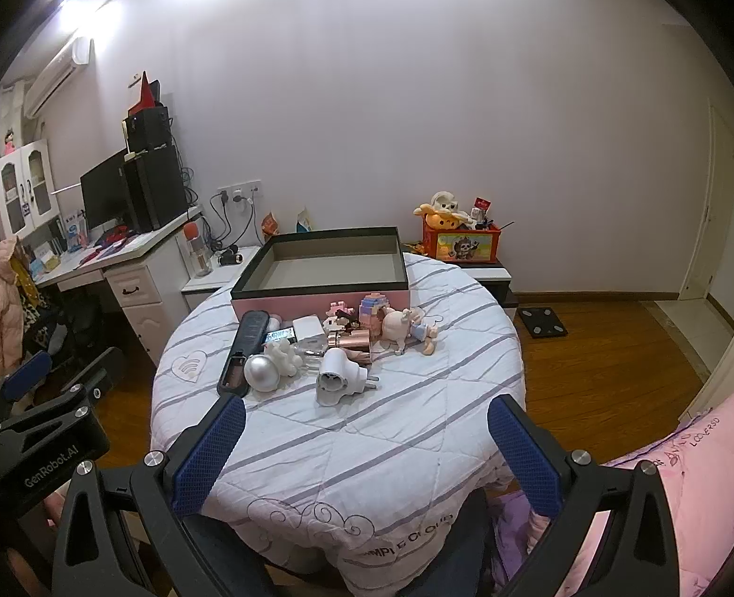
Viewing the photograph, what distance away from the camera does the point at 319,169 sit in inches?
49.65

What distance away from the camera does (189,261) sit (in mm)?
1192

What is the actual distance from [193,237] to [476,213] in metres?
1.33

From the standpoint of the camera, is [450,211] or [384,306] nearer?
[384,306]

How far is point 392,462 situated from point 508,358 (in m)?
0.21

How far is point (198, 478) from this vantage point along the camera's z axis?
0.06 metres

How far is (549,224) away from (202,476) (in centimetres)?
175.3

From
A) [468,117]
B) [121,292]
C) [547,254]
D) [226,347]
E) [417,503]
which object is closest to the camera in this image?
[417,503]

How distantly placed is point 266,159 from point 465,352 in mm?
1284

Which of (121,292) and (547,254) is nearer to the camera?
(121,292)

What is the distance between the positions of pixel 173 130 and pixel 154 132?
0.22m

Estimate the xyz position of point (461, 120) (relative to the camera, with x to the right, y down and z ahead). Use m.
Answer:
(0.435, -0.828, 1.110)

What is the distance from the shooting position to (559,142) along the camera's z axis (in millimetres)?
1104

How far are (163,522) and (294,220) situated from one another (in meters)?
1.47

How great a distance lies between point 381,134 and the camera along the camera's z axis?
1.17 meters

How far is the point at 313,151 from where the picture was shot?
1211 mm

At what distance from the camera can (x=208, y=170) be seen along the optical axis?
122.8 centimetres

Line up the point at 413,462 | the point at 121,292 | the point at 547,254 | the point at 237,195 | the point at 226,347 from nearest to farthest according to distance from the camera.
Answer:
the point at 413,462 < the point at 226,347 < the point at 121,292 < the point at 237,195 < the point at 547,254

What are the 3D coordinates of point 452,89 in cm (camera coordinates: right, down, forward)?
(38.7, -95.3, 102.8)

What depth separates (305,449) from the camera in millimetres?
264

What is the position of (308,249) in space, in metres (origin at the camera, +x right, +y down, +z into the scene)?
(-0.129, -0.110, 0.631)

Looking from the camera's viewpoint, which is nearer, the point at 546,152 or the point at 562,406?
the point at 562,406

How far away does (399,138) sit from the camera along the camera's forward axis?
1.18 meters
